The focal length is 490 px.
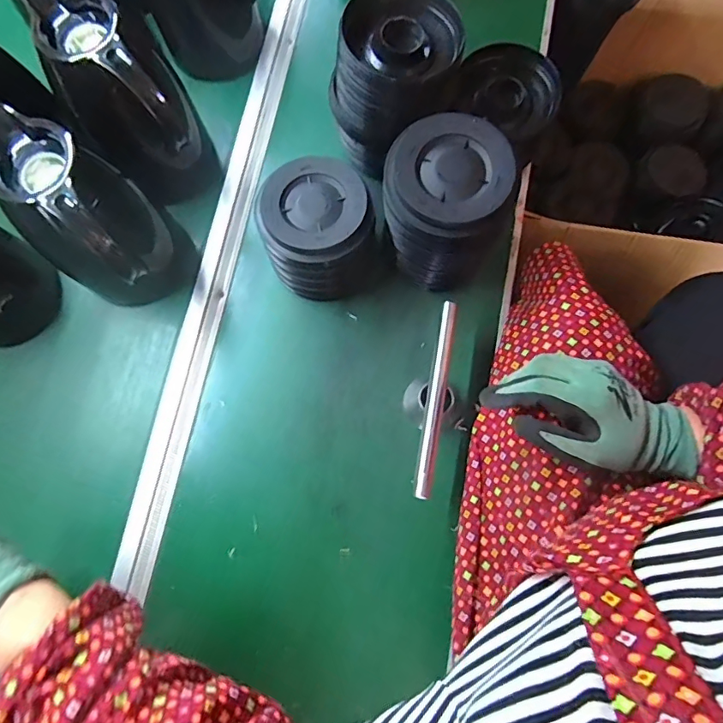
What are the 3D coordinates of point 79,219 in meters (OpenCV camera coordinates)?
(-0.234, -0.118, 0.404)

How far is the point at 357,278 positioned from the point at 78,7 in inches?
14.55

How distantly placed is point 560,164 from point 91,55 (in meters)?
0.687

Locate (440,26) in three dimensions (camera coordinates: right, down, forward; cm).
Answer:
(8.3, -34.9, 50.8)

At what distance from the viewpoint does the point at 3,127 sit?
415 millimetres

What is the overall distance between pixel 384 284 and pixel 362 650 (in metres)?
0.399

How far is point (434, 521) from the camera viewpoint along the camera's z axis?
546mm

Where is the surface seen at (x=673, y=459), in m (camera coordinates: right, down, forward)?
(0.253, 0.080, 0.394)

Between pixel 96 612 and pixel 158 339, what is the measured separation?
313 millimetres

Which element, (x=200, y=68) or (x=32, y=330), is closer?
(x=32, y=330)

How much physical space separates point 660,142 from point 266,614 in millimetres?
998

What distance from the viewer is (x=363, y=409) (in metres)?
0.555

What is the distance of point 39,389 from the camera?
1.943 feet

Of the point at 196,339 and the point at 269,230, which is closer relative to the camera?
the point at 269,230

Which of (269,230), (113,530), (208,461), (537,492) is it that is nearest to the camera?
(537,492)

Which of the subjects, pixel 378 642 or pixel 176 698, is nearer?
pixel 176 698

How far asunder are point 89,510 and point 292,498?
0.265m

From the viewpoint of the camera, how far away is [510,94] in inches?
21.89

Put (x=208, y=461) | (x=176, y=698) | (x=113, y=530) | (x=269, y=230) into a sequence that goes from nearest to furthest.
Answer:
(x=176, y=698), (x=269, y=230), (x=208, y=461), (x=113, y=530)

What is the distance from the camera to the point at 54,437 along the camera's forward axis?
0.591m

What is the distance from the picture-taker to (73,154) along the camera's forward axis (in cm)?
41.2

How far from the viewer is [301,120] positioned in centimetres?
68.5

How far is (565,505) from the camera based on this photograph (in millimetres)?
417
